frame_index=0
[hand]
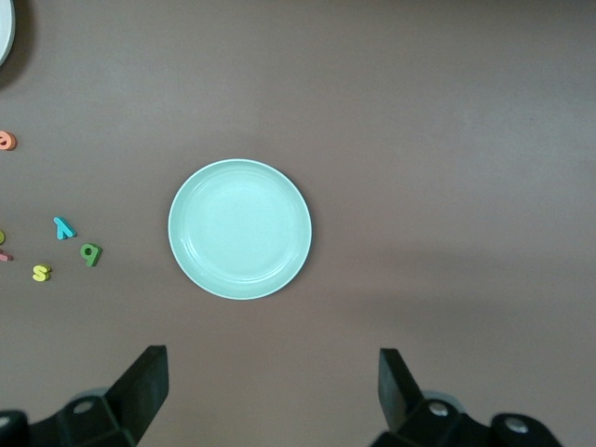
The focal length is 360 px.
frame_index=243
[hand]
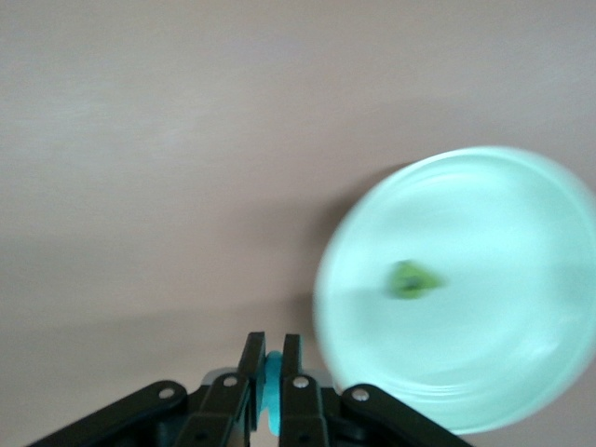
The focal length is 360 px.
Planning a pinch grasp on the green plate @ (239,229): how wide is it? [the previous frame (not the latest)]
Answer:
Around 20.1 cm.
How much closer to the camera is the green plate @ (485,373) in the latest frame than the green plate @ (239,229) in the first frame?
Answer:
25.1 cm.
